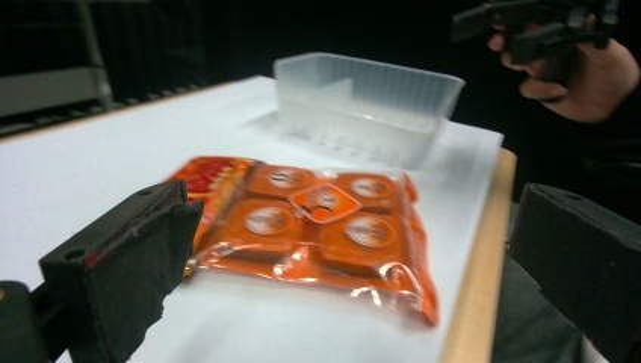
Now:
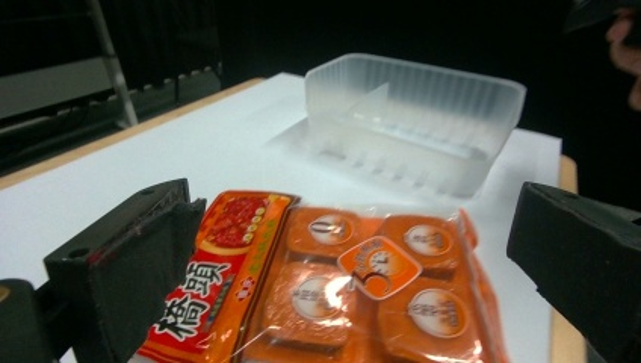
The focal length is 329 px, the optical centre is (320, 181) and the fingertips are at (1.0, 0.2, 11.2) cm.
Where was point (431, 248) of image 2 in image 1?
[372, 193]
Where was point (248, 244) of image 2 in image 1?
[214, 190]
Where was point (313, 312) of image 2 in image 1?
[264, 230]
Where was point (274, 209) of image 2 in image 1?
[240, 168]
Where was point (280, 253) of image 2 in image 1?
[241, 194]
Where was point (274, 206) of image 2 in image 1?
[240, 166]
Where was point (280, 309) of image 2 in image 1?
[235, 228]
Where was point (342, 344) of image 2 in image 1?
[286, 251]
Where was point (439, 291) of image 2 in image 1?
[373, 218]
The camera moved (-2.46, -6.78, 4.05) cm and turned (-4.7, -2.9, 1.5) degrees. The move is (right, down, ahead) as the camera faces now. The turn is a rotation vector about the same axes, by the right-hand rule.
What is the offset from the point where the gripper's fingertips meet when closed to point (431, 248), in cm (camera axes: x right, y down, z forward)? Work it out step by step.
In image 1: (372, 193)
Lens distortion: small
Corrected for the turn = (372, 193) rotated by (4.7, 2.9, -1.5) degrees = (389, 164)
Parallax in y = 164 - 248 = -84 px
Pixels from centre = 164 - 181 = -17 px
Depth = (focal length * move down - pixels from centre * move ahead) / parallax = (329 * (-6.78) - (-17) * 4.05) / (-84) = (-2230.62 - (-68.85)) / (-84) = -2161.77 / (-84) = 25.7 cm
Right of the camera = (x - centre x) * depth / focal length = (431 - 320) * 25.7 / 329 = 8.7 cm
Down from the camera = (y - centre y) * depth / focal length = (248 - 181) * 25.7 / 329 = 5.2 cm
From the fingertips = (right, down, depth) - fingertips = (8.7, 5.2, 25.7) - (1.0, 0.2, 11.2) = (7.7, 5.0, 14.5) cm
Would the fingertips close on that exact spot? no
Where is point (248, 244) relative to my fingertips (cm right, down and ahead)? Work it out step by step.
In image 1: (214, 190)
Lens distortion: small
Corrected for the turn = (214, 190) rotated by (4.7, 2.9, -1.5) degrees = (232, 166)
Parallax in y = 166 - 244 = -78 px
Pixels from centre = 166 - 181 = -15 px
Depth = (focal length * move down - pixels from centre * move ahead) / parallax = (329 * (-6.78) - (-15) * 4.05) / (-78) = (-2230.62 - (-60.75)) / (-78) = -2169.87 / (-78) = 27.8 cm
Right of the camera = (x - centre x) * depth / focal length = (248 - 320) * 27.8 / 329 = -6.1 cm
Down from the camera = (y - centre y) * depth / focal length = (244 - 181) * 27.8 / 329 = 5.3 cm
From the fingertips = (right, down, depth) - fingertips = (-6.1, 5.3, 27.8) - (1.0, 0.2, 11.2) = (-7.1, 5.1, 16.6) cm
Would the fingertips close on that exact spot? no
